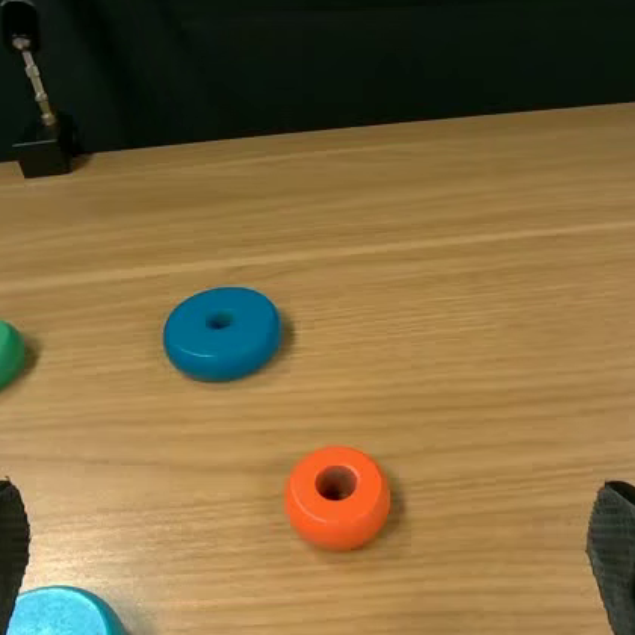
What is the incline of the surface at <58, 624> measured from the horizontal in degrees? 1
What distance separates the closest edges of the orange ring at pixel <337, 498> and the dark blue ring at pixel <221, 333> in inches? 3.0
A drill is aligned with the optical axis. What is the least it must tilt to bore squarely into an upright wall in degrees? 39
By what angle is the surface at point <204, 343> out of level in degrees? 5
